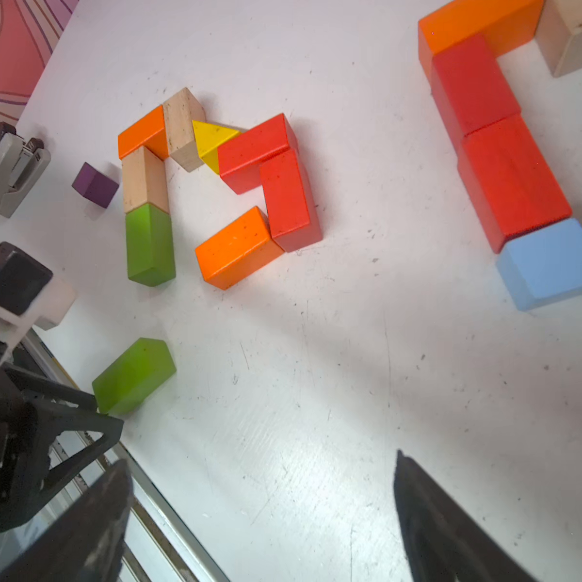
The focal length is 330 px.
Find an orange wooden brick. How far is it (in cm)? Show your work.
Position in the image: (240, 249)
Endpoints: (201, 272), (268, 230)
Span in the image = √((268 − 201)² + (272 − 230)²) = 79 px
Actual span ≈ 6.0 cm
Distance from the camera = focal length × actual span / span in the image = 330 × 6.0 / 79 = 25.1 cm
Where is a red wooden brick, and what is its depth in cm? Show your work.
Position in the image: (519, 201)
Endpoints: (481, 129), (532, 230)
Span in the image = √((532 − 481)² + (230 − 129)²) = 113 px
Actual span ≈ 6.0 cm
Distance from the camera = focal length × actual span / span in the image = 330 × 6.0 / 113 = 17.5 cm
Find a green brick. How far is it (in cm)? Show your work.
Position in the image: (140, 370)
Endpoints: (116, 359), (148, 394)
Span in the image = √((148 − 116)² + (394 − 359)²) = 47 px
Actual span ≈ 3.8 cm
Distance from the camera = focal length × actual span / span in the image = 330 × 3.8 / 47 = 26.7 cm
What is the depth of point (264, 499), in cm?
21.7
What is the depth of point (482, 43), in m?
0.20
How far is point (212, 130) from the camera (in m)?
0.28
